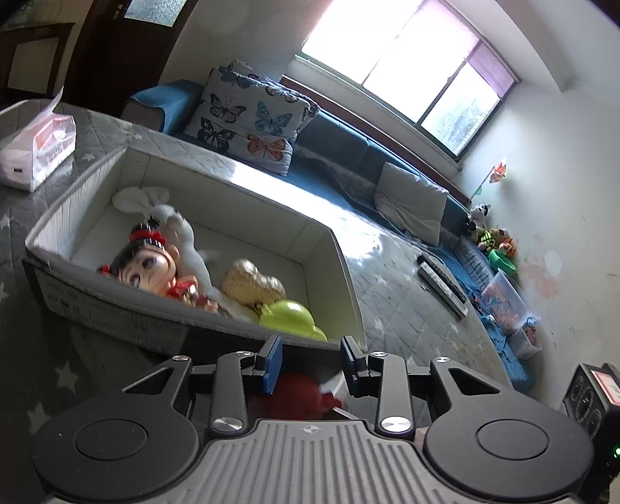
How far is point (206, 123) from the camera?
1295mm

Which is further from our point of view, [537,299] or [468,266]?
[468,266]

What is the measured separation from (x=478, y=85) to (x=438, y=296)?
3.006m

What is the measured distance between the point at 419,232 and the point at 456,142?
1.580 meters

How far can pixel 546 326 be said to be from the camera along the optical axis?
1519 millimetres

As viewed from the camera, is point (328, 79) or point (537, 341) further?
point (328, 79)

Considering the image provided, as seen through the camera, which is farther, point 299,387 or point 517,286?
point 517,286

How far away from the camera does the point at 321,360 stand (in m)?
0.228

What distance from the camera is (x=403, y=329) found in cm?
42.3

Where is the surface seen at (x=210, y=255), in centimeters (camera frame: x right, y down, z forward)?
(-10.5, -1.7, 28.4)

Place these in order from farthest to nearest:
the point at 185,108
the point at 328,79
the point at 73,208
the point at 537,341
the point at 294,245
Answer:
the point at 328,79 → the point at 537,341 → the point at 185,108 → the point at 294,245 → the point at 73,208

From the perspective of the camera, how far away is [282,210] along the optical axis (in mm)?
347

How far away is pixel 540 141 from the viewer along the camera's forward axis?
180.6cm

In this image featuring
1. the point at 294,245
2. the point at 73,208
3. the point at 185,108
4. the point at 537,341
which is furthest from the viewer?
the point at 537,341

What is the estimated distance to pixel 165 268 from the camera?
20.3 cm

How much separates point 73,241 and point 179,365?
214 mm

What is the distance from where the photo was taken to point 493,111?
2356 mm

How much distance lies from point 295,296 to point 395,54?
280.7 cm

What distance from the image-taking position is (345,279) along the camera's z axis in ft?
1.006

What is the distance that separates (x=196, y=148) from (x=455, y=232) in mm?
2282

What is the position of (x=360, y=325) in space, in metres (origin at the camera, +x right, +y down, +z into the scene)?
(0.044, 0.049, 0.262)

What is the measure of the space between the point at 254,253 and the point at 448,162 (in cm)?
297.3

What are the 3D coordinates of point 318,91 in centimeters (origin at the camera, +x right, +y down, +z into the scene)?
(5.2, -154.0, 210.6)
